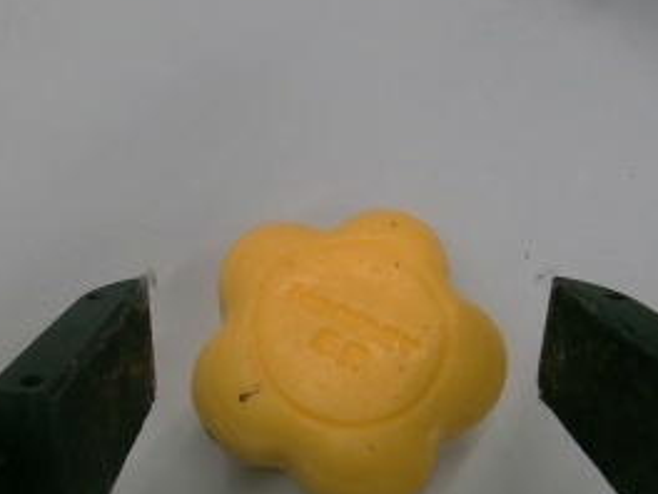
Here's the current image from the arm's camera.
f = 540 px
width of the yellow flower-shaped soap bar - 5.7 centimetres
depth at the yellow flower-shaped soap bar - 10.4 centimetres
